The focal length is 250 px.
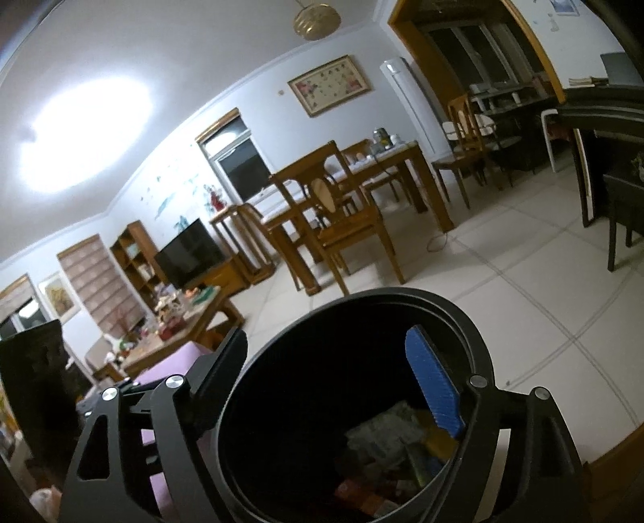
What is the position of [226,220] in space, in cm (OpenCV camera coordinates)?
(-144.0, -72.5, 342.8)

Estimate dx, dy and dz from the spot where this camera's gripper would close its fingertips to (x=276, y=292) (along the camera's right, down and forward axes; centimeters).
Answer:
(-52.9, 22.0, 261.2)

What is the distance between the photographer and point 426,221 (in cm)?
227.9

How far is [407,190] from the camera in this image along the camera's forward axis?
2.505 meters

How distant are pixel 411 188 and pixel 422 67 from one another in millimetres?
1975

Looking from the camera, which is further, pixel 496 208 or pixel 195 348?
pixel 496 208

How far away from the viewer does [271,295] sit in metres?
2.716

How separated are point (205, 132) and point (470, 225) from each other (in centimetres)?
369.2

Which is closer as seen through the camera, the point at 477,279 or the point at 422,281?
the point at 477,279

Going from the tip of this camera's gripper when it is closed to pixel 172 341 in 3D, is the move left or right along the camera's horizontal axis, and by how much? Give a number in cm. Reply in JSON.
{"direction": "left", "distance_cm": 123.3}

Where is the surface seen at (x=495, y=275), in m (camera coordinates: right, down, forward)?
(0.980, 0.034, 1.175)

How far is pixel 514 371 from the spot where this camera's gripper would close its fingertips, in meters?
0.996

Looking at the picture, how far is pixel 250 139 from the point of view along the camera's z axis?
3.191m

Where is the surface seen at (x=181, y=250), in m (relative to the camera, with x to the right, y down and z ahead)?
(-2.201, -0.293, 3.396)

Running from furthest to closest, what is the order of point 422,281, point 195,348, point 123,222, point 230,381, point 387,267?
point 123,222 > point 387,267 > point 422,281 > point 195,348 > point 230,381

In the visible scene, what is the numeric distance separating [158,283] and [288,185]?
2874 millimetres

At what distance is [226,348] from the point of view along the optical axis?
96mm

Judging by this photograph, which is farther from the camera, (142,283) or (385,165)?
(142,283)

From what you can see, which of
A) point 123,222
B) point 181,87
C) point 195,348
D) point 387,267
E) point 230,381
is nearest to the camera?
point 230,381

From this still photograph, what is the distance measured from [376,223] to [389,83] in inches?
100.16

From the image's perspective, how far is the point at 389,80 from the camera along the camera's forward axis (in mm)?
2551

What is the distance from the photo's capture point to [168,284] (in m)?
3.658

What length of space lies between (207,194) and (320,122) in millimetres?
2019

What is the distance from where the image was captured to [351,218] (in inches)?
63.27

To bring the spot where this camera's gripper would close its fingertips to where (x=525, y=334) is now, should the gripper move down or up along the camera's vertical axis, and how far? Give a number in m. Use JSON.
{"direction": "down", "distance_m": 0.242}

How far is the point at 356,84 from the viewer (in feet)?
9.185

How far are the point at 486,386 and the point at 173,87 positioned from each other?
3998 millimetres
